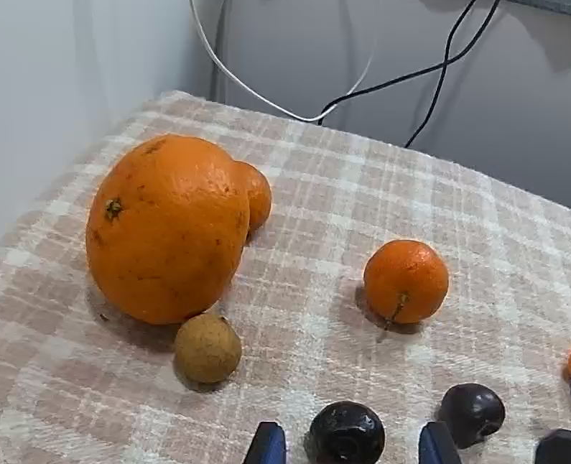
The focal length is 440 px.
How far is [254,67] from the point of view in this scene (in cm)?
48.3

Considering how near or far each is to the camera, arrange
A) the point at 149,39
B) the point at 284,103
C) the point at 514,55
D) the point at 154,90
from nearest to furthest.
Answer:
the point at 149,39, the point at 154,90, the point at 514,55, the point at 284,103

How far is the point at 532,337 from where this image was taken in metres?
0.197

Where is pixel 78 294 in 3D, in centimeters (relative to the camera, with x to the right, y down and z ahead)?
(-9.2, 2.3, 17.9)

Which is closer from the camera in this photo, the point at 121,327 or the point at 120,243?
the point at 120,243

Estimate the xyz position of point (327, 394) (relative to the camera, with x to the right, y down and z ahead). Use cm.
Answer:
(1.5, 6.1, 15.7)

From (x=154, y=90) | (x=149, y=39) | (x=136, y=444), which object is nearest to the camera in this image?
(x=136, y=444)

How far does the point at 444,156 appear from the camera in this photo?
19.62 inches

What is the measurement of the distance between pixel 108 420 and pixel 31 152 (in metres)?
0.160

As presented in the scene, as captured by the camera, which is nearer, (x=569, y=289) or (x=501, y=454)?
(x=501, y=454)

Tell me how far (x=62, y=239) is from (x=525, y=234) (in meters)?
0.284

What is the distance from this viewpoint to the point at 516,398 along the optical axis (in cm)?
16.7

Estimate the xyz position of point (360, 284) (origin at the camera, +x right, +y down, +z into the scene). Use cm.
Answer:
(3.6, 2.5, 20.9)

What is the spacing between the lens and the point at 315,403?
0.153 metres

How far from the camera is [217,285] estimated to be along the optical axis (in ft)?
0.523

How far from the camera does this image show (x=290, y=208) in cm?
24.9

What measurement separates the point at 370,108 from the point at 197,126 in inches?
9.62

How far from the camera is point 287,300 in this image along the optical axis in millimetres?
195

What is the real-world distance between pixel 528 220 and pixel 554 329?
4.30 inches

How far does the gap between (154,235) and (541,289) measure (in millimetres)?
215

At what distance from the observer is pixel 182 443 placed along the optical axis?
133 mm

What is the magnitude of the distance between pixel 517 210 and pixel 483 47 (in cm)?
21.9

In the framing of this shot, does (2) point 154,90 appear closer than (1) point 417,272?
No
